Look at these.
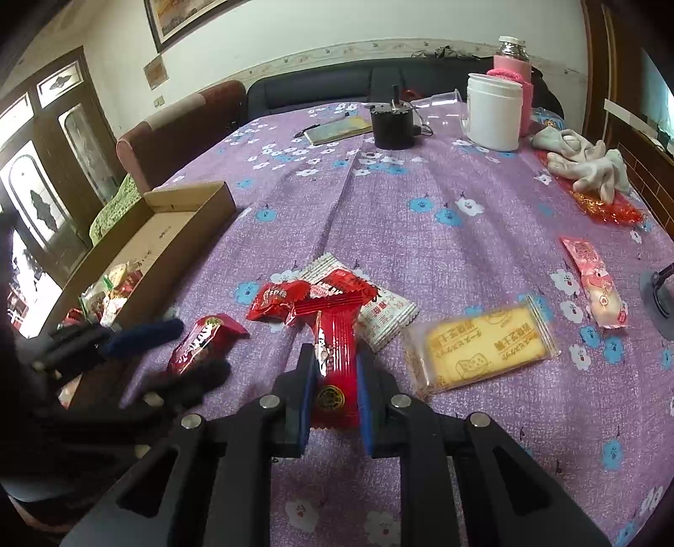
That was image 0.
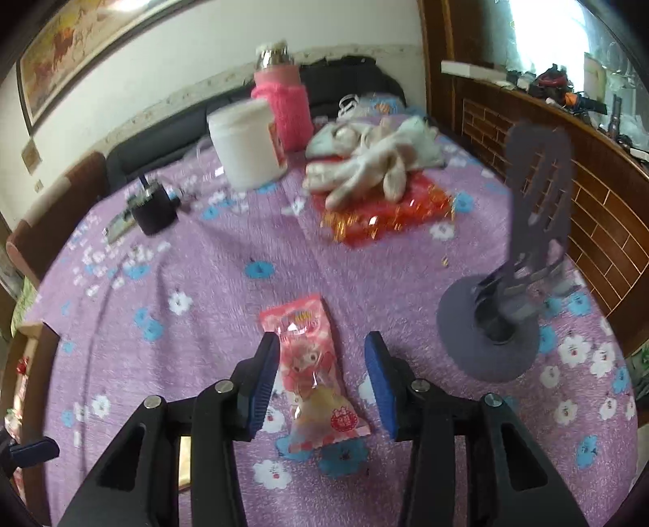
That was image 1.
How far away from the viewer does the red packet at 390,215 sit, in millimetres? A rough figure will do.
198
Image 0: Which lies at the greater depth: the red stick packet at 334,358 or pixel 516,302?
pixel 516,302
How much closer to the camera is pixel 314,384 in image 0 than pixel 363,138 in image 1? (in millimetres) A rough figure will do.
163
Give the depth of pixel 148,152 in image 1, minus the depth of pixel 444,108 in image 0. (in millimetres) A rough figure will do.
775
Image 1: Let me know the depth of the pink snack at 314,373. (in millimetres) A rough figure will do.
121
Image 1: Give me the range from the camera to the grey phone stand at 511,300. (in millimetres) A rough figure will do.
91
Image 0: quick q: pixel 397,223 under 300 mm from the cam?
yes
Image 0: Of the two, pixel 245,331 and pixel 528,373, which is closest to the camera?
pixel 528,373
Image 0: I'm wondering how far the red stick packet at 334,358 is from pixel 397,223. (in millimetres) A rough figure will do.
137
